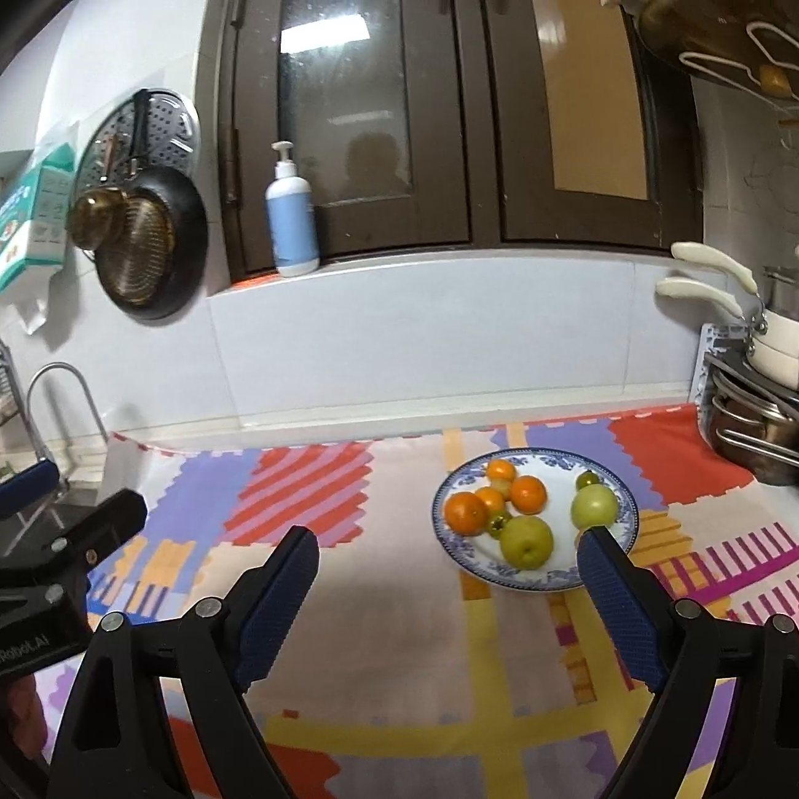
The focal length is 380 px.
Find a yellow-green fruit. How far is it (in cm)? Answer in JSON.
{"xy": [526, 539], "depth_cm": 30.8}
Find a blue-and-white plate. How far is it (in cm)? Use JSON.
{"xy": [557, 467], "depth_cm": 44.6}
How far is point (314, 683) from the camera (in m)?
0.229
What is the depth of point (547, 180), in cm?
43.9
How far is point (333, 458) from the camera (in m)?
0.506
